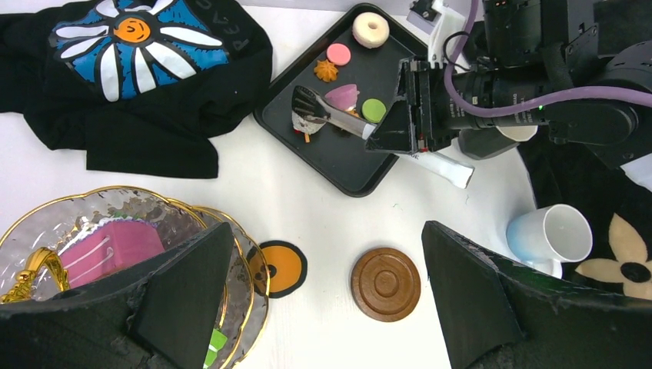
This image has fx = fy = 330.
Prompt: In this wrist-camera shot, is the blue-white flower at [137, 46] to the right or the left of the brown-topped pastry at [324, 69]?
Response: left

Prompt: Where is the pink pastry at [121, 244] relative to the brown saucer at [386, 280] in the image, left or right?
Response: left

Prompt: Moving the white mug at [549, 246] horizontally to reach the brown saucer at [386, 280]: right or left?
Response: left

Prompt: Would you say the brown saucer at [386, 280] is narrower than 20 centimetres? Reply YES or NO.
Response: YES

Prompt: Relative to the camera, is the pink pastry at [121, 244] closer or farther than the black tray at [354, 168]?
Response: closer

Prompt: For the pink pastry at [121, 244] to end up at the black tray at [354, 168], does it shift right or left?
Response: right

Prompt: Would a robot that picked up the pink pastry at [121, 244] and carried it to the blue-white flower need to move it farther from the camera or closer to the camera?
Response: farther

